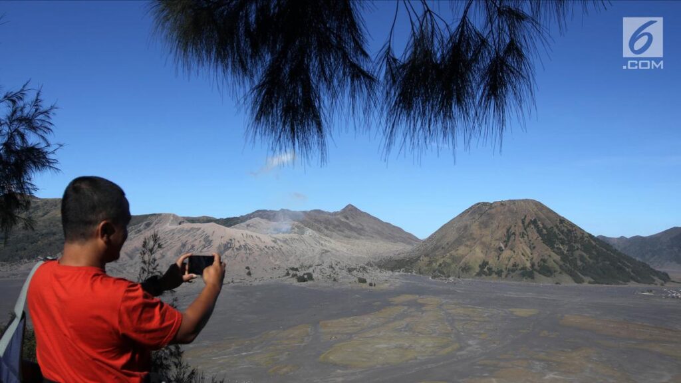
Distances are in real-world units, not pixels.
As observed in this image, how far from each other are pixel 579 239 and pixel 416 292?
29.3m

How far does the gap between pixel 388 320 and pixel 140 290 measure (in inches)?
728

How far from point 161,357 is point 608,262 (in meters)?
50.4

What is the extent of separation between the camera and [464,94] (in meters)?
3.32

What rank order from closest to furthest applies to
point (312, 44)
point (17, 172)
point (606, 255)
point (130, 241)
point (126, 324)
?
point (126, 324), point (312, 44), point (17, 172), point (130, 241), point (606, 255)

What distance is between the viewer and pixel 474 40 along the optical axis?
11.0 feet

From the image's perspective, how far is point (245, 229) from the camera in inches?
2144

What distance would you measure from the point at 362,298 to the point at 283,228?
129 feet

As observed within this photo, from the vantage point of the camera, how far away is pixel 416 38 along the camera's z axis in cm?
338

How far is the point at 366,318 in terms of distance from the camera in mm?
19766

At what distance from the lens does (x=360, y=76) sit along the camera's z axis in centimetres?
341

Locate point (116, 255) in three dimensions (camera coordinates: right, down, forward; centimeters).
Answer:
(-77, 22, 168)

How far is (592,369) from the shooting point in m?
12.5

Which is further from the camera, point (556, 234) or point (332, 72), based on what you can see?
point (556, 234)

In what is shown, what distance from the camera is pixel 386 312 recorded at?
2136 centimetres

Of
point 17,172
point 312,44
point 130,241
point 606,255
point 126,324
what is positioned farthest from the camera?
point 606,255

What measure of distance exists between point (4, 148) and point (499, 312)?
19664 mm

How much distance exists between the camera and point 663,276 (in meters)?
46.8

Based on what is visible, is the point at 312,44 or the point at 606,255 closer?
the point at 312,44

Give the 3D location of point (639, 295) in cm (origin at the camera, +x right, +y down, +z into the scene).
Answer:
(1995, 695, 3253)

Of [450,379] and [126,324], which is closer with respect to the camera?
[126,324]

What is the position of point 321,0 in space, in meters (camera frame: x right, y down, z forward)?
(-0.12, -1.20, 3.07)

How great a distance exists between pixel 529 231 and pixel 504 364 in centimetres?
4147
